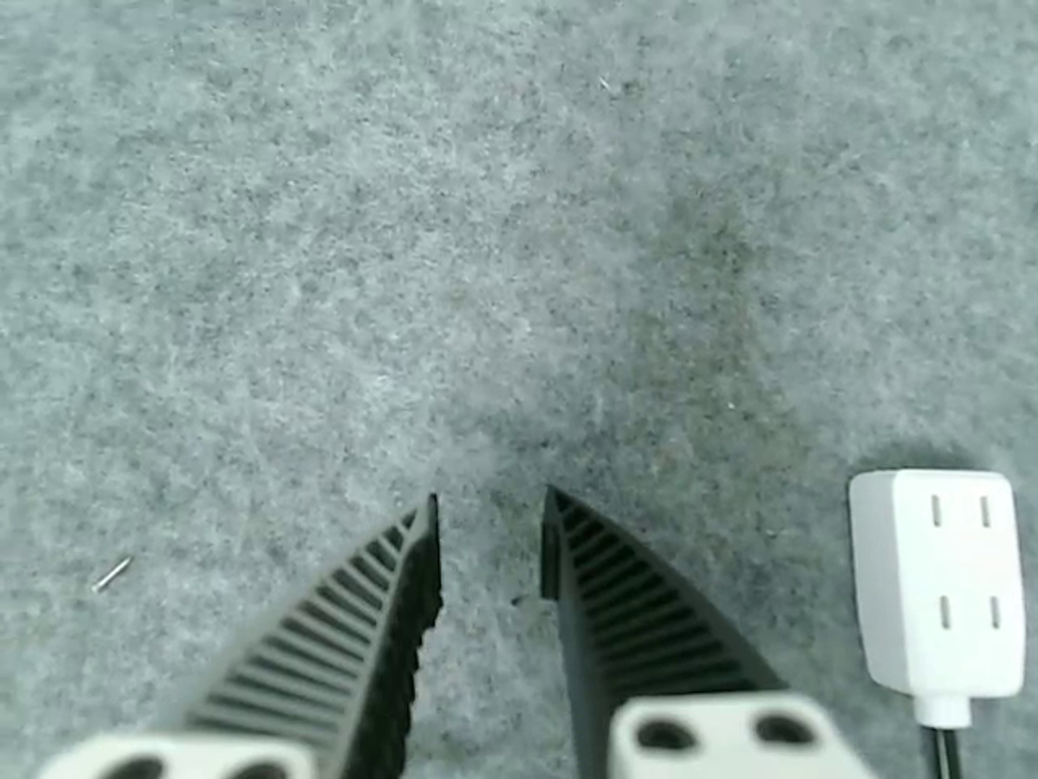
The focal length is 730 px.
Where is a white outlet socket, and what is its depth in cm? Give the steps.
Pixel: (939, 575)
Endpoints: (928, 470), (951, 730)
Size in pixels = √((951 - 928)² + (730 - 470)²) = 261 px
Real size ≈ 5.1 cm
Distance from the camera = focal length · real size / size in pixels = 730 · 5.1 / 261 = 14.3 cm
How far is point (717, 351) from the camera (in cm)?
15.0
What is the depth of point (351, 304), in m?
0.148
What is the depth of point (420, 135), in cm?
15.1
